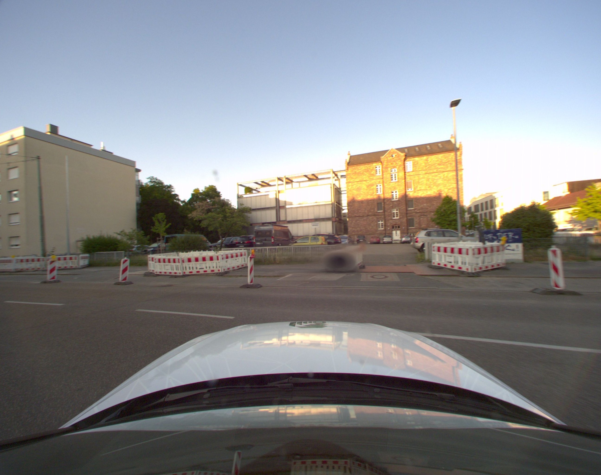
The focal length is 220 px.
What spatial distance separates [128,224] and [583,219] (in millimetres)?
71300

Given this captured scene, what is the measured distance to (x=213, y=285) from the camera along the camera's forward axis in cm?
947

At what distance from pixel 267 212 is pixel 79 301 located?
5000 centimetres

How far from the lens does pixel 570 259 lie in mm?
10377

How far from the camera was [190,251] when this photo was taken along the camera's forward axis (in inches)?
727

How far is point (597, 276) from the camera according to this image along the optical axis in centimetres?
741

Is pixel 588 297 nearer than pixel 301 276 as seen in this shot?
Yes

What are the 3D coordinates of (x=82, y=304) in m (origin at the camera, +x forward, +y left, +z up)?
(6.88, 6.79, -2.06)

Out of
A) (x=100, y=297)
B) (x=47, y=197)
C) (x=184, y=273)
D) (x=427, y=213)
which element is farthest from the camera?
(x=427, y=213)

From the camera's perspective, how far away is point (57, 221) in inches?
1134

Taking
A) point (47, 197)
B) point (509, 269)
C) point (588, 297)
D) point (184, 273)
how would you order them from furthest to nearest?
point (47, 197) > point (184, 273) > point (509, 269) > point (588, 297)

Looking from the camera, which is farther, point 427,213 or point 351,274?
point 427,213

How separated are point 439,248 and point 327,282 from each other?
554 cm

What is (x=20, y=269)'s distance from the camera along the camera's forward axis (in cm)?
1747

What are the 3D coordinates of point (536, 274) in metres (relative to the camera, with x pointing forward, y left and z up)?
(8.14, -8.38, -1.35)

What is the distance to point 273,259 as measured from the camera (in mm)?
15097

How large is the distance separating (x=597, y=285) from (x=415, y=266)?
532 cm

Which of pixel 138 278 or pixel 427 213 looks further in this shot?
pixel 427 213

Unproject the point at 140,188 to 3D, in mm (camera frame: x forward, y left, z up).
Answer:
(43341, 31723, 9010)

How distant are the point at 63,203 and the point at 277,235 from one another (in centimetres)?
3078

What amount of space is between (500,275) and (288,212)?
48.2 m

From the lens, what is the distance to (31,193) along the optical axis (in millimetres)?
26736

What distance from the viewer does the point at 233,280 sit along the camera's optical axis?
10.5m
